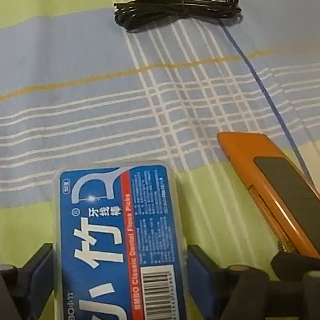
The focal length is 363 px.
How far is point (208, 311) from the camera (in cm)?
11.0
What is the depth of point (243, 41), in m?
0.238
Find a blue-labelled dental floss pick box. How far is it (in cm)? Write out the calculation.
Location: (122, 249)
Edge pixels: (54, 257), (182, 254)
Apparent size = sqrt((182 - 54)^2 + (257 - 254)^2) = 128 px
True size: about 5.1 cm
Distance from the camera = focal length * true size / apparent size = 363 * 5.1 / 128 = 14.5 cm
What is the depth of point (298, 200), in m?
0.166
